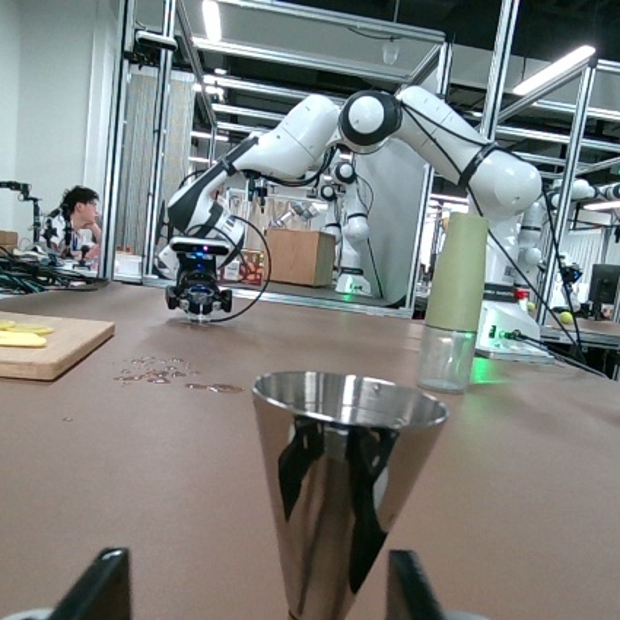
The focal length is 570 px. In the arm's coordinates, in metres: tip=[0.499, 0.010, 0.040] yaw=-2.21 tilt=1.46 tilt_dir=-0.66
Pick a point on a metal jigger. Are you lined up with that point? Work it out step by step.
Metal jigger: at (346, 438)
Going straight down, the gripper lands at: (259, 569)
Gap right in the picture ~ 0.015 m
Gap up in the picture ~ -0.040 m, after correcting for the viewing angle (in raw pixels, the point is above the landing spot)
Picture right, in the arm's axes = (cos(yaw), sin(yaw)) = (cos(-2.21), sin(-2.21)) = (-0.597, -0.803)
Picture up, in the arm's axes = (-sin(yaw), cos(yaw)) = (0.803, -0.597)
Move = gap right * picture right + gap up * picture up = 0.015 * (-0.597, -0.803) + (-0.040) * (0.803, -0.597) = (-0.041, 0.012) m
Goal = tip + move = (0.499, 0.010) + (-0.041, 0.012) = (0.458, 0.022) m
Length of the move = sqrt((-0.041)**2 + 0.012**2) = 0.043 m
Lined up (within 0.02 m)? 0.043 >= 0.02, so no
